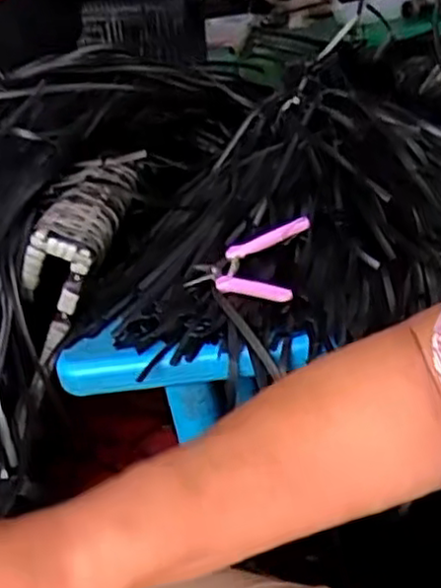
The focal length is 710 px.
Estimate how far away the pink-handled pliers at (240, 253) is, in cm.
76.7
